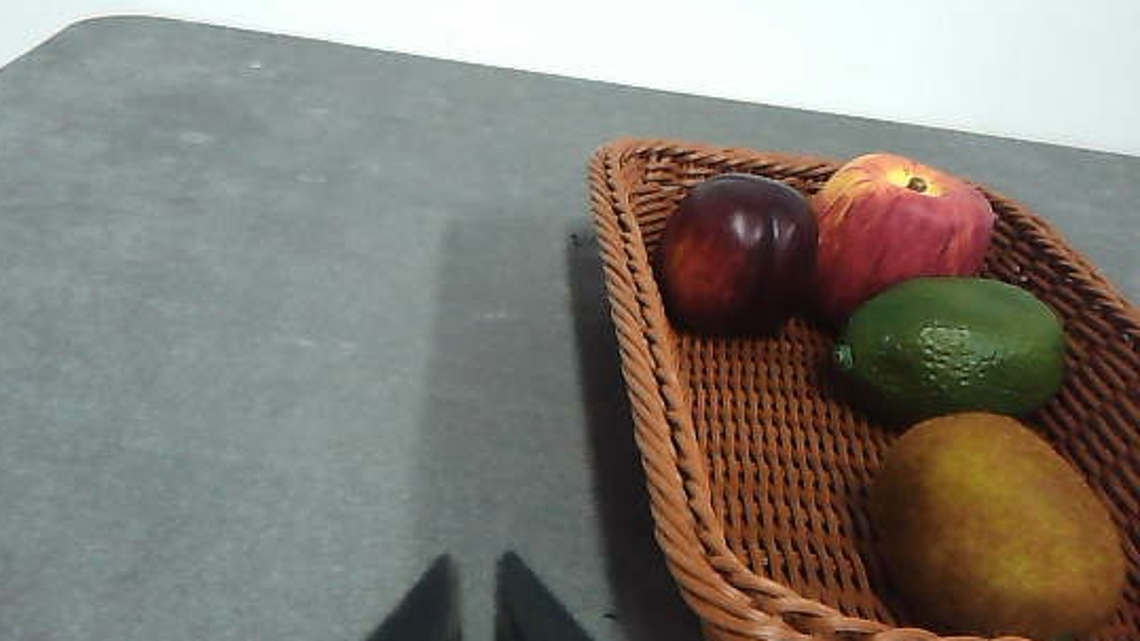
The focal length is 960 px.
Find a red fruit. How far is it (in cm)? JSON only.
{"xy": [739, 240], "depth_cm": 36.5}
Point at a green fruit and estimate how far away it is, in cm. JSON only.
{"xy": [940, 345], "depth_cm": 32.9}
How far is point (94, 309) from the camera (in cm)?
36.5
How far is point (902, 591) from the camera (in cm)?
27.4
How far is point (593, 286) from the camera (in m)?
0.434
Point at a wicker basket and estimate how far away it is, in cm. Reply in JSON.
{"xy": [762, 466], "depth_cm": 32.6}
